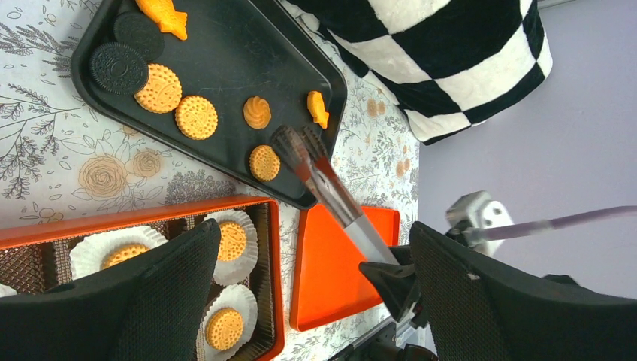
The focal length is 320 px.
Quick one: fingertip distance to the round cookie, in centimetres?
About 29.5 centimetres from the round cookie.
